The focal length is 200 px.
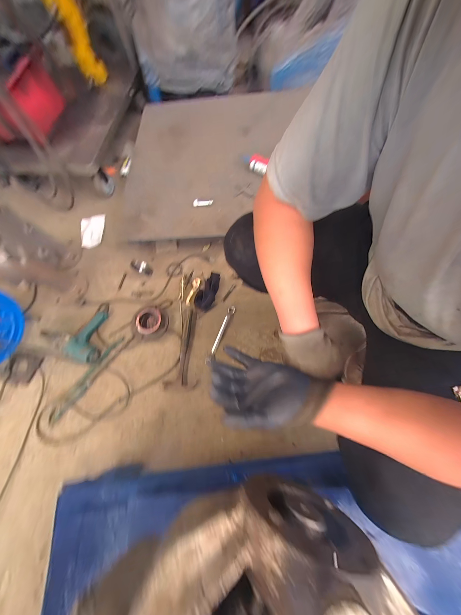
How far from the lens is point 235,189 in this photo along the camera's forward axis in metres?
0.959

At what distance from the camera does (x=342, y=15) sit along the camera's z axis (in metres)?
1.118

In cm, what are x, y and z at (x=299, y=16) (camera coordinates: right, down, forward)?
(42.8, -179.2, 121.9)

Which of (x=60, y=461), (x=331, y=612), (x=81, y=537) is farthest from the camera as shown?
(x=60, y=461)

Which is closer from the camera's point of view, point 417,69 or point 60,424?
point 417,69

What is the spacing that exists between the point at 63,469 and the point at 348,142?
1135 millimetres

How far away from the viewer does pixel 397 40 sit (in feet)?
0.470

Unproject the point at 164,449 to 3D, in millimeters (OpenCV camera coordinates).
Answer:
(-229, 490, 683)

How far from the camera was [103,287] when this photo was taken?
916 millimetres

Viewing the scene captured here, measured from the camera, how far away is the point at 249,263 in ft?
1.358

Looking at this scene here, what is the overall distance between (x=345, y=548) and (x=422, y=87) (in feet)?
1.411

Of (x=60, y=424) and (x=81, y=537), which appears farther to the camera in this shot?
(x=60, y=424)

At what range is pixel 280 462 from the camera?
48.7 centimetres

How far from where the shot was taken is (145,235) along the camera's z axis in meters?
0.860

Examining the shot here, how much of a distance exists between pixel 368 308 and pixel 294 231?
0.245 meters

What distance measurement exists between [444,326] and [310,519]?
32.4 cm

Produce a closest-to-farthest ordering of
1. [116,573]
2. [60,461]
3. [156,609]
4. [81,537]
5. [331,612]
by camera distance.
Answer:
1. [331,612]
2. [156,609]
3. [116,573]
4. [81,537]
5. [60,461]

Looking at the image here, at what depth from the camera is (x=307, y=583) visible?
17.6 centimetres

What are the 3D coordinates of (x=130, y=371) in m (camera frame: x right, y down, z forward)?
(-0.392, 0.251, 0.775)

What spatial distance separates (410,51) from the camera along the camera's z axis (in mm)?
142

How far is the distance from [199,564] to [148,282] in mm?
862

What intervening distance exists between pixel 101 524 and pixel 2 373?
753 mm

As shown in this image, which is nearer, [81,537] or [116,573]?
[116,573]
